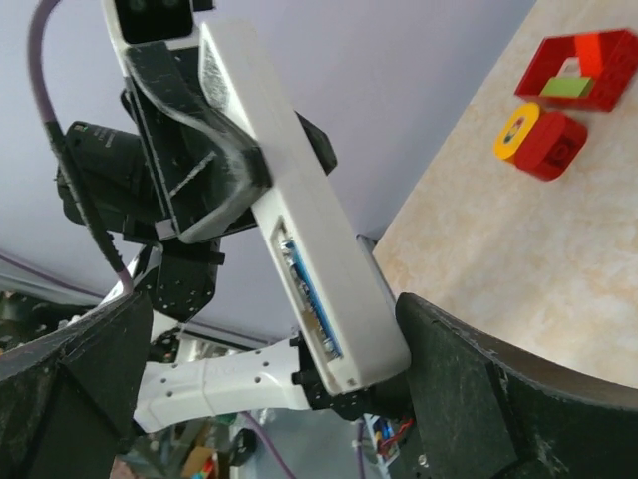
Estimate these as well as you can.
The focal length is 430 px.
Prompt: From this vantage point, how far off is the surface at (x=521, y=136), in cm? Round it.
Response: Roughly 46 cm

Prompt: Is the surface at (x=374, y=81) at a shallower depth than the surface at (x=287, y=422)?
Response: Yes

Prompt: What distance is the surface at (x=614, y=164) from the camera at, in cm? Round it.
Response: Roughly 40 cm

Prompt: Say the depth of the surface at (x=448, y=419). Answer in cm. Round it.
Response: Roughly 10 cm

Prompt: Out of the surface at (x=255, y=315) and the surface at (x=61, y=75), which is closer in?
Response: The surface at (x=61, y=75)

